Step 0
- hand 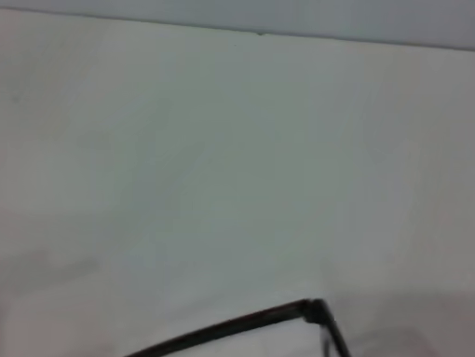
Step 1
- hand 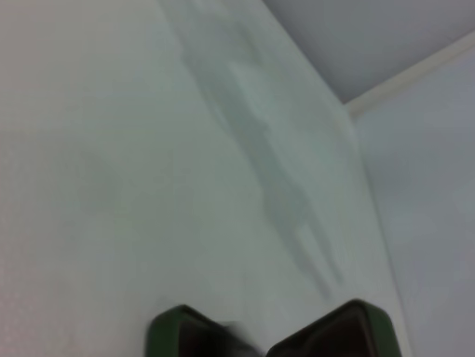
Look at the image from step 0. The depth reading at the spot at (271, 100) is 33 cm.
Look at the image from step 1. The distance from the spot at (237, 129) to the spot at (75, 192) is 17 cm.
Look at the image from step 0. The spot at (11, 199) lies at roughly 32 cm from the camera.
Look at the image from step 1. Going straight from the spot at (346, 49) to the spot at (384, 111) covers 8 cm.
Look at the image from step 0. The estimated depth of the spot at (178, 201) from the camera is 30 cm.
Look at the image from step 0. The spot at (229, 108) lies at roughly 34 cm from the camera.
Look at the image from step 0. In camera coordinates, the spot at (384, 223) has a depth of 28 cm.
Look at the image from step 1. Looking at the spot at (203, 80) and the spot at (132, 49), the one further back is the spot at (203, 80).
